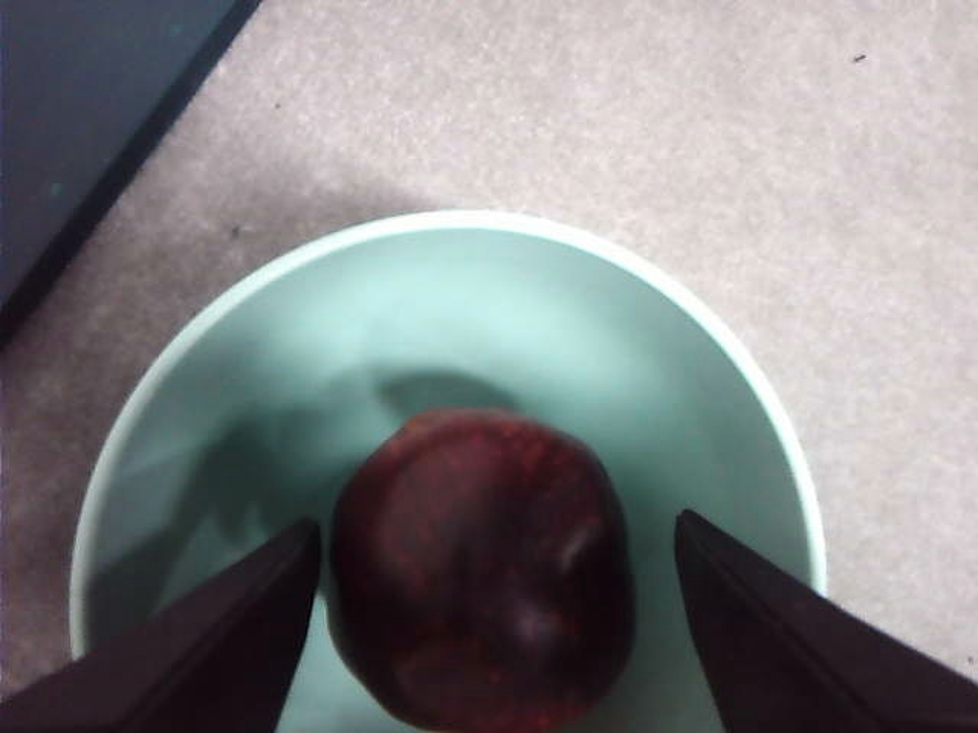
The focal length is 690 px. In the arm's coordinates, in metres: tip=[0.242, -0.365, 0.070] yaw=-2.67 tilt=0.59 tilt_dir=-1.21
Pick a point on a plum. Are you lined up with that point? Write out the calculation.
Plum: pixel (482, 573)
Going straight down, the gripper lands at: (506, 534)
Error right in the image ≈ -0.005 m
Error up in the image ≈ -0.005 m
Image right, in the arm's axes = (cos(yaw), sin(yaw)) = (cos(-2.67), sin(-2.67)) = (-0.891, -0.454)
Image up, in the arm's axes = (-sin(yaw), cos(yaw)) = (0.454, -0.891)
Move = error right * image right + error up * image up = -0.005 * (-0.891, -0.454) + (-0.005) * (0.454, -0.891) = (0.002, 0.007) m
New position = tip + move = (0.242, -0.365) + (0.002, 0.007) = (0.244, -0.358) m
Distance to move = sqrt(0.002^2 + 0.007^2) = 0.007 m
Lined up (within 0.02 m)? 0.007 < 0.02, so yes
